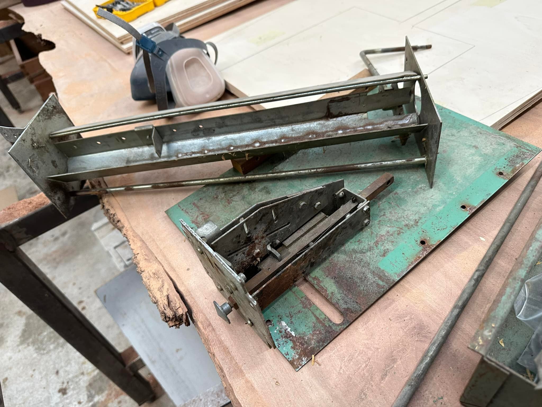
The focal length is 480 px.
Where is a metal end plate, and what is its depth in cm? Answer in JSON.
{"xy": [425, 117], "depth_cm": 70.5}
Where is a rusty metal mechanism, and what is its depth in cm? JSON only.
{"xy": [278, 246], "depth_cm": 64.7}
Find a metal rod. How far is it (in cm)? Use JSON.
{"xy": [245, 101], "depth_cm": 72.9}
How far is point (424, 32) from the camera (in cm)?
100.9
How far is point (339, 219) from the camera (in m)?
0.638
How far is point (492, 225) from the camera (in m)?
0.649
